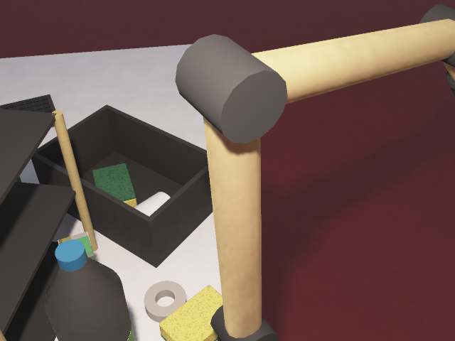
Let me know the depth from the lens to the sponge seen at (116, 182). About 101 cm.
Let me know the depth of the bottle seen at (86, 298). About 54 cm.
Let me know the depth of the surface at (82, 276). About 53 cm.
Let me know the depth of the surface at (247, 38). About 307 cm.
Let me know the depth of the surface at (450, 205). About 200 cm.
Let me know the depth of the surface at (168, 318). About 77 cm.
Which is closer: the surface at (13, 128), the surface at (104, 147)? The surface at (13, 128).
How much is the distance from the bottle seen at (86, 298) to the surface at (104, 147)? About 60 cm.
